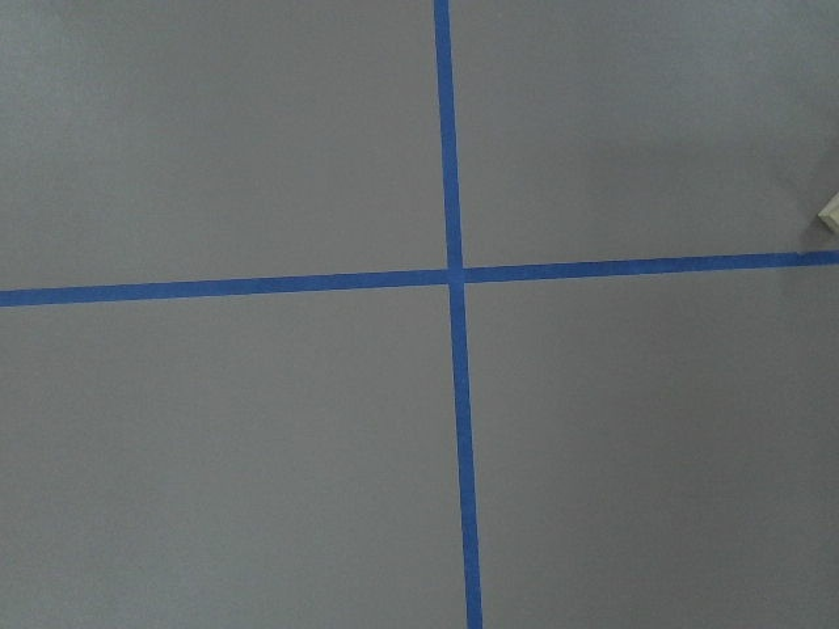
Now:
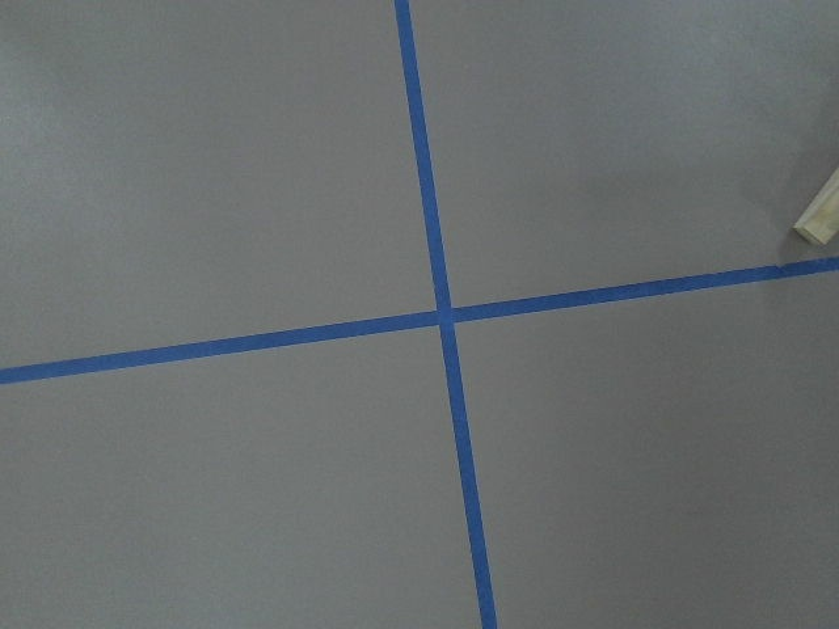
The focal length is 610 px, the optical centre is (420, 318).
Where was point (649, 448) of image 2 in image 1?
[650, 427]
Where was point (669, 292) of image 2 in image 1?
[685, 271]
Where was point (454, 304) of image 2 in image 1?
[465, 264]
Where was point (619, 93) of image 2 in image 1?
[655, 59]
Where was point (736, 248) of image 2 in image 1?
[757, 231]
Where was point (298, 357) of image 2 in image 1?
[300, 304]
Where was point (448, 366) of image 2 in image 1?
[455, 327]
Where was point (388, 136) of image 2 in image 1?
[412, 82]
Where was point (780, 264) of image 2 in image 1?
[800, 251]
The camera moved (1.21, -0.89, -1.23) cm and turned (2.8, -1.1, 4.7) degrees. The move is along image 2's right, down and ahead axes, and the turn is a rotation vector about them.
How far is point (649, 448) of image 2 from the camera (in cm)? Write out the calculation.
Match in image 1: (650, 427)
Lens distortion: small
Corrected for the turn = (650, 427) rotated by (-2.8, 1.1, -4.7) degrees = (675, 439)
Disparity in x = 675 - 649 = 26 px
Pixels from centre = 675 - 420 = 255 px
Depth = (focal length * move right - pixels from centre * move ahead) / disparity = (610 * 1.21 - 255 * (-1.23)) / 26 = (738.1 - (-313.65)) / 26 = 1051.75 / 26 = 40.5 cm
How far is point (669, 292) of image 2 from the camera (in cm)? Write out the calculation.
Match in image 1: (685, 271)
Lens distortion: small
Corrected for the turn = (685, 271) rotated by (-2.8, 1.1, -4.7) degrees = (695, 278)
Disparity in x = 695 - 669 = 26 px
Pixels from centre = 695 - 420 = 275 px
Depth = (focal length * move right - pixels from centre * move ahead) / disparity = (610 * 1.21 - 275 * (-1.23)) / 26 = (738.1 - (-338.25)) / 26 = 1076.35 / 26 = 41.4 cm
